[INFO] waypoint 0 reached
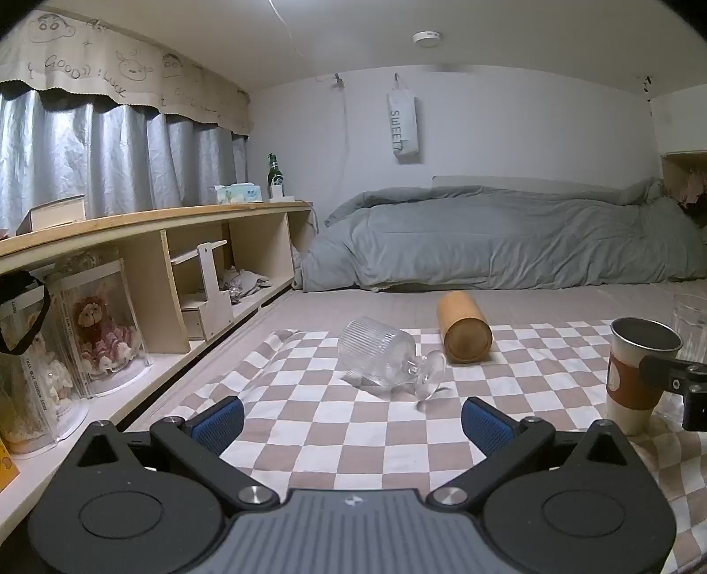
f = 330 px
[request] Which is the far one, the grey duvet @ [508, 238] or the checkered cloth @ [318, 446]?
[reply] grey duvet
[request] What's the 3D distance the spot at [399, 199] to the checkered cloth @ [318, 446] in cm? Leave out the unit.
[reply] 123.6
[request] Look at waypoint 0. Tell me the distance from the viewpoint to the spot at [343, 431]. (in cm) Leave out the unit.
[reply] 33.2
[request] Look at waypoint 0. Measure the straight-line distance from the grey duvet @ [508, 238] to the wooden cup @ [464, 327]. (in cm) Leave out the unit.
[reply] 82.6
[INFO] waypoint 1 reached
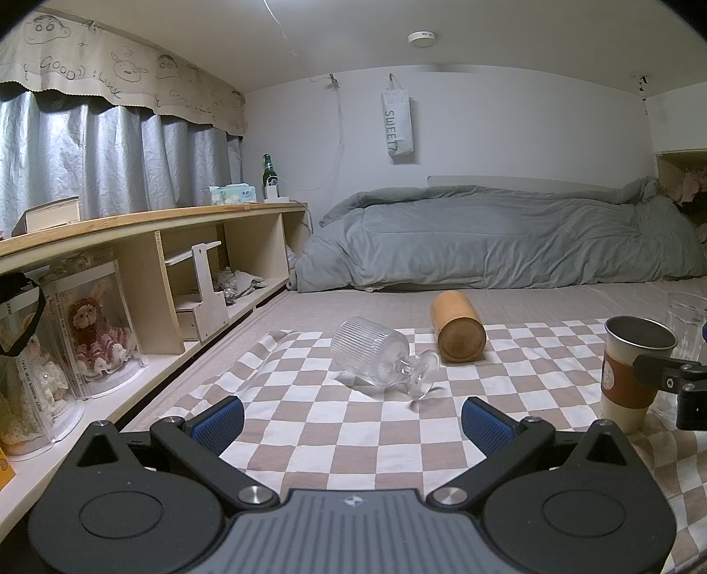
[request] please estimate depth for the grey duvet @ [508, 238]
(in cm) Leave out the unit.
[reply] 108.1
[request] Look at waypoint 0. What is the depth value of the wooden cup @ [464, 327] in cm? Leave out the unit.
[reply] 43.3
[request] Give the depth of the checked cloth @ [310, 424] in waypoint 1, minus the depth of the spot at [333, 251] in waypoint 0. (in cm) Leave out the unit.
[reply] -79.1
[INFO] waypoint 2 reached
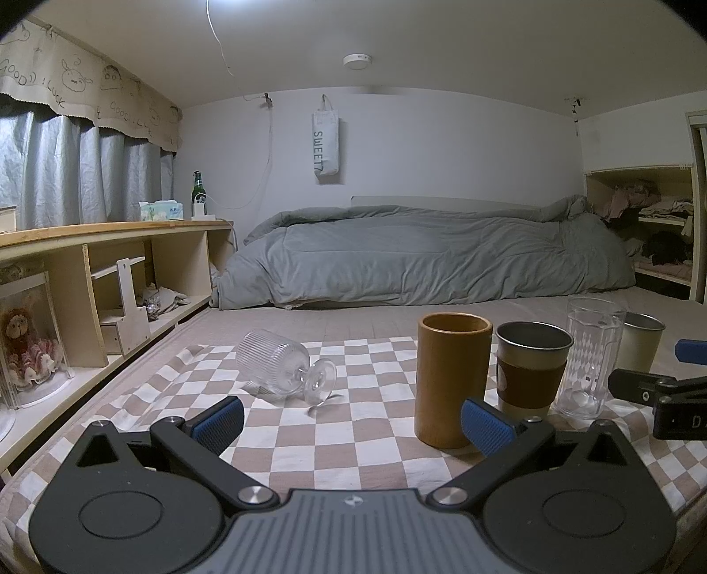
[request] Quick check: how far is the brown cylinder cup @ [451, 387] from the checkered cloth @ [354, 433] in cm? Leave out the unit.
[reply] 11.9
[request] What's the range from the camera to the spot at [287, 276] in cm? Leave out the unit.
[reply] 113.5
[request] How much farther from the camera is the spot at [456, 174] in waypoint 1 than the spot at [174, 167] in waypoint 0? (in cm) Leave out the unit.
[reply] 41.9
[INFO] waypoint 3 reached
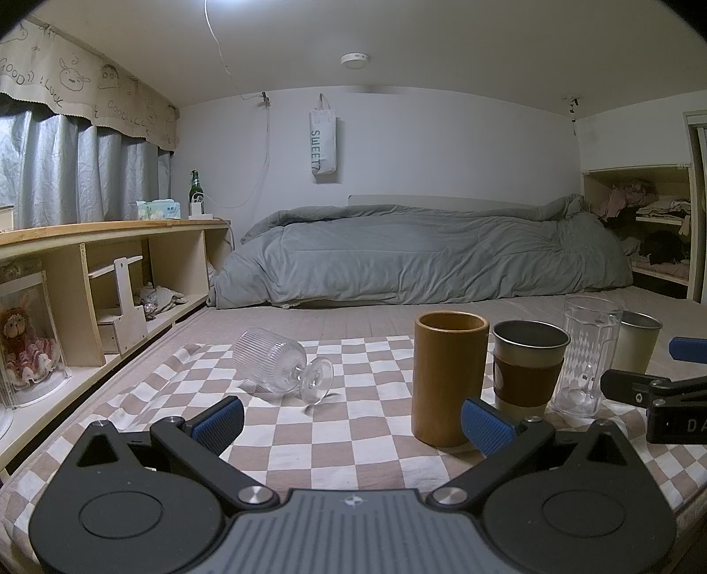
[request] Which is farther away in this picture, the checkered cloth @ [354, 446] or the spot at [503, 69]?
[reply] spot at [503, 69]
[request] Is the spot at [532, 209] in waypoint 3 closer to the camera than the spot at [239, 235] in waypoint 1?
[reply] nope
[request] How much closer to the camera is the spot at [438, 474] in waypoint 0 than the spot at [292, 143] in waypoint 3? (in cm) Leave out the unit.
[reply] 112.1
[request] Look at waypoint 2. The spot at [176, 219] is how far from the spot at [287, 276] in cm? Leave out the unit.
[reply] 43.9
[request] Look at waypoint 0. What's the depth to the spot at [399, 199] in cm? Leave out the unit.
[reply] 133.6
